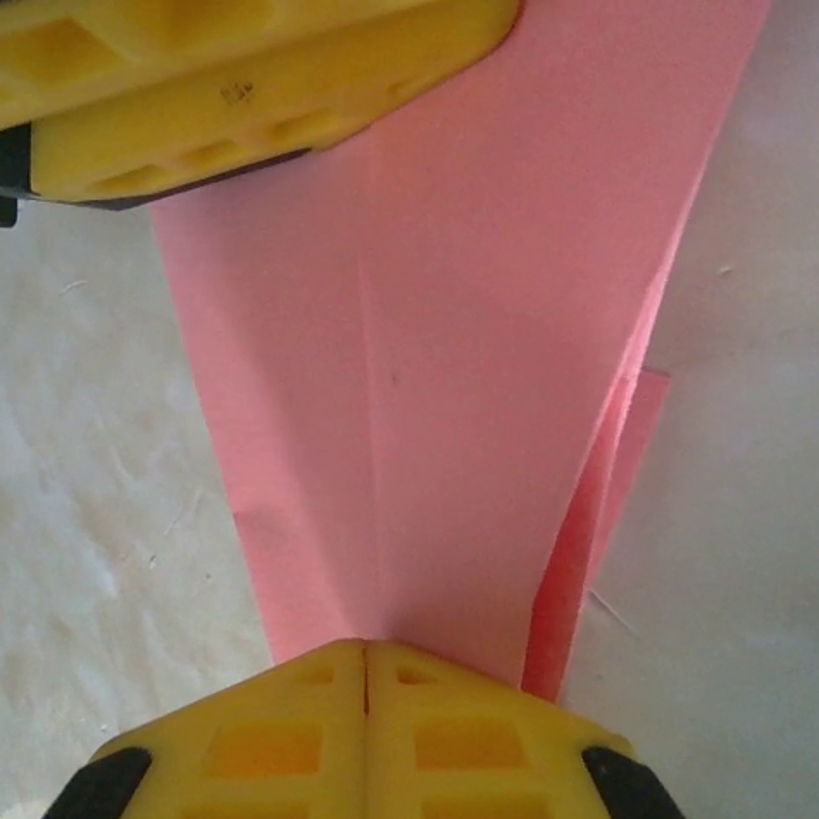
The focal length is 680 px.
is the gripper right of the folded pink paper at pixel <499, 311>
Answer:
No.
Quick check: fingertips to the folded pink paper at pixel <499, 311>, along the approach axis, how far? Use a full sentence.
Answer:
For the fingertips to be even with the folded pink paper at pixel <499, 311>, the arm must advance 1.2 centimeters.
